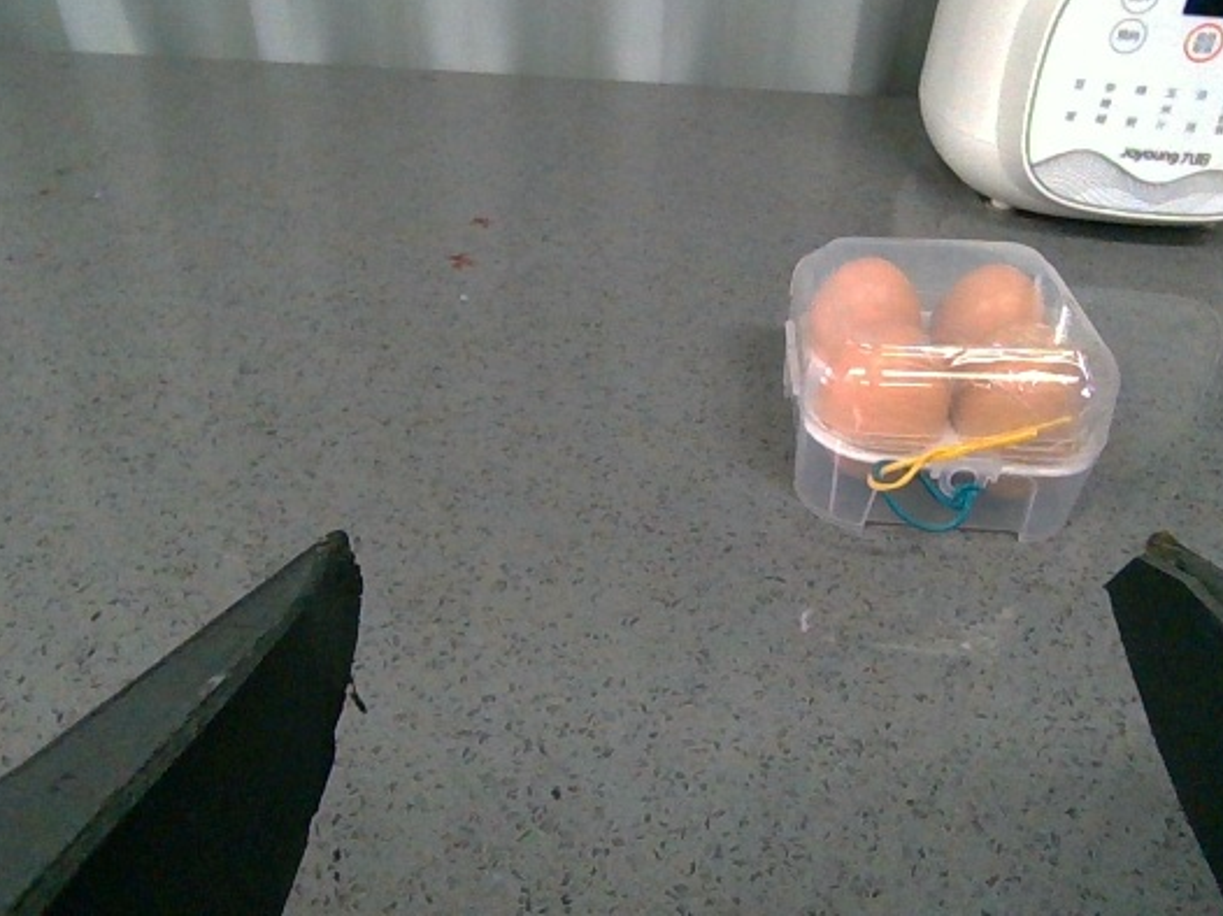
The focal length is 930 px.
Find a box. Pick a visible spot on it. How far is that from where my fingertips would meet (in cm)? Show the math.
Where the fingertips would meet: pixel (735, 567), depth ≈ 10.2 cm
Box: pixel (952, 370), depth ≈ 28.5 cm
Forward = object depth - fingertip depth = 28.5 - 10.2 = 18.3 cm
Right of the fingertips ≈ 8.3 cm
Down from the fingertips ≈ -2.2 cm
Straight-line distance = √(forward² + right² + down²) = √(18.3² + 8.3² + (-2.2)²) = 20.2 cm
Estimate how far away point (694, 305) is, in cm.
43.2
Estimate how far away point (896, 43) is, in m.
0.728
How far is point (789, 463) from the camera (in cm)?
33.5
